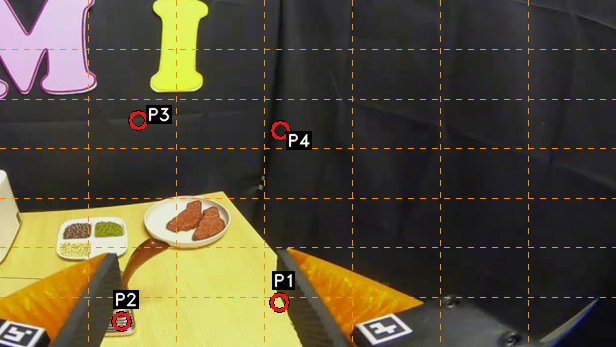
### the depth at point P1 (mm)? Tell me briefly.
The depth is 523 mm.

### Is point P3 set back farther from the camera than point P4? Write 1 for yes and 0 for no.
0

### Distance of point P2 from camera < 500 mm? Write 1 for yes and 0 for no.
1

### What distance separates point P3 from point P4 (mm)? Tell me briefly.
480 mm or so.

